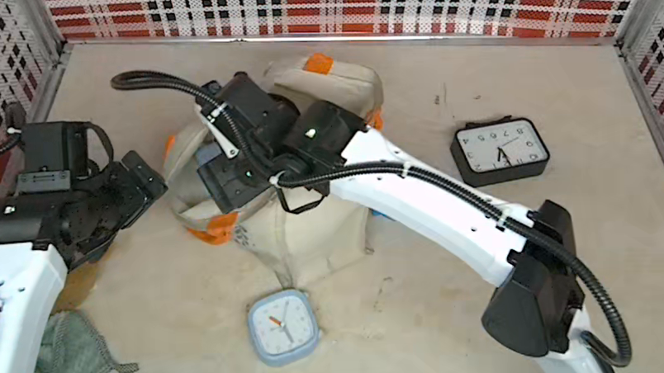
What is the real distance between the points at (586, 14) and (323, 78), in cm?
63.5
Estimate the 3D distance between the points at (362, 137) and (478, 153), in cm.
51.2
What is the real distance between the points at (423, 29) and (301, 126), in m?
0.746
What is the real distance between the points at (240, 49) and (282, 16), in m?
0.112
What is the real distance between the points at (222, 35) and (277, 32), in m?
0.116
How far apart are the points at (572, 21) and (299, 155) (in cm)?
88.9
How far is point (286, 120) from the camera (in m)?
0.629
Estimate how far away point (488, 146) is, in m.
1.035
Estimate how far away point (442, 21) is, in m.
1.269
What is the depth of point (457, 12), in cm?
125.3
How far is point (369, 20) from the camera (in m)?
1.269
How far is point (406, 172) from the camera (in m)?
0.540
